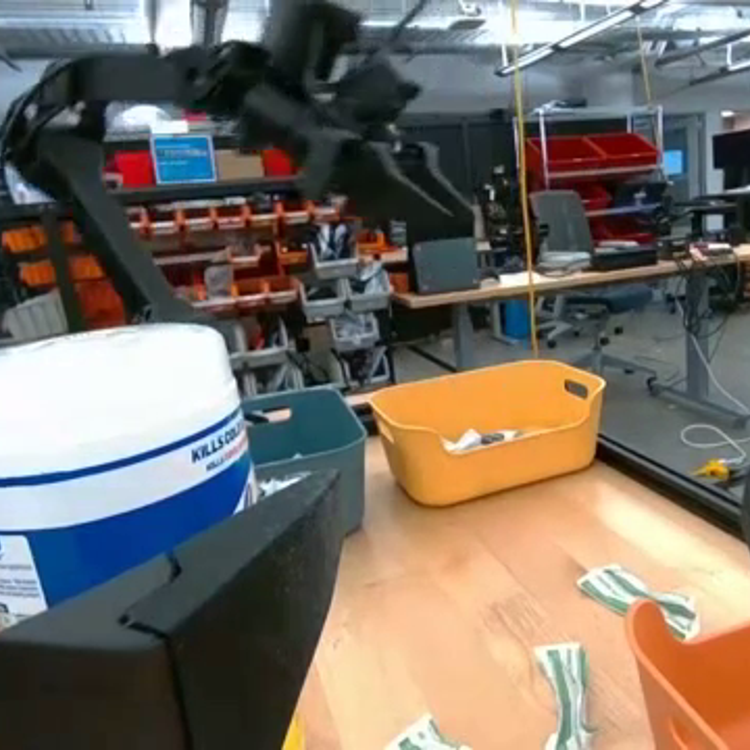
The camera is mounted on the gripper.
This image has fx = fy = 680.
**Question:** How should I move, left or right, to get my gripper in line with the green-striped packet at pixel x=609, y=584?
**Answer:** right

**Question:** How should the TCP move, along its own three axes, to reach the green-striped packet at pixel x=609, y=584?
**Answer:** right by 76 mm, down by 224 mm, forward by 269 mm

